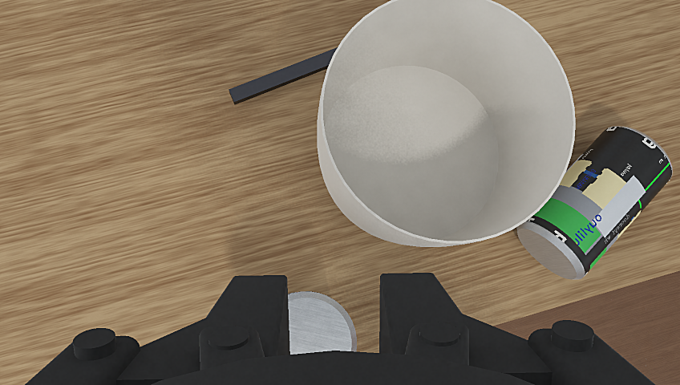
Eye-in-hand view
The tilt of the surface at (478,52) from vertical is 4°.
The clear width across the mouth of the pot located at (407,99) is 17.2 cm.
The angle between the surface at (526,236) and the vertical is 0°.
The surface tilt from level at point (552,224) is 36°.
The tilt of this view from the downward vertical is 11°.
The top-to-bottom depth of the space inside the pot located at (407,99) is 12.5 cm.
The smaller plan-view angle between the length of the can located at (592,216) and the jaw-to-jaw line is 44°.
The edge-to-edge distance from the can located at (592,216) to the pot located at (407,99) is 2.2 cm.
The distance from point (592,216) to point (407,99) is 18.0 cm.
